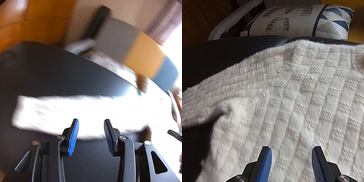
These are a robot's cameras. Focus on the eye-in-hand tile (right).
What's the length of the vector from the cream sweater at (318, 98) to the geometric-print cushion at (307, 20) in centimetres? -> 46.7
Estimate the extra distance from the camera to the spot at pixel (212, 92) compared with the cream sweater at (318, 98). Measure in centimetres. -> 8.0
how far away is the pale curved armrest at (236, 14) from the spot at pixel (303, 20)
Measure in centimetres. -> 38.7
